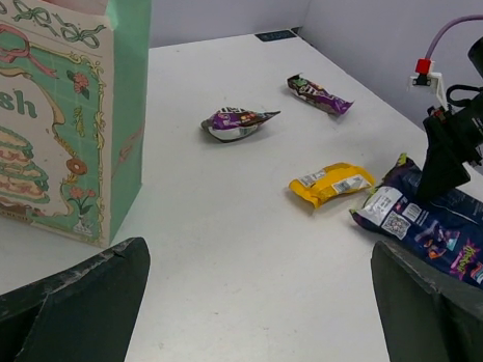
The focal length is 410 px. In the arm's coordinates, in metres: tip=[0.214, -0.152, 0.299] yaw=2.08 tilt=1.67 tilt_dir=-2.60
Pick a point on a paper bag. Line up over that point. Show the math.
Paper bag: at (48, 77)
Going straight down, the gripper lands: below the image
Offset right in the image: about -0.155 m
Offset up in the image: about 0.194 m
Image right, in the arm's axes = (cos(yaw), sin(yaw)) = (cos(2.08), sin(2.08)) = (-0.487, 0.873)
Image up, in the arm's axes = (-sin(yaw), cos(yaw)) = (-0.873, -0.487)
Move = offset right * image right + offset up * image up = -0.155 * (-0.487, 0.873) + 0.194 * (-0.873, -0.487) = (-0.094, -0.230) m
Goal = tip + move = (0.214, -0.152) + (-0.094, -0.230) = (0.120, -0.382) m
Distance to move = sqrt((-0.094)^2 + (-0.230)^2) = 0.248 m
Already lined up (within 0.02 m)? 0.248 >= 0.02, so no
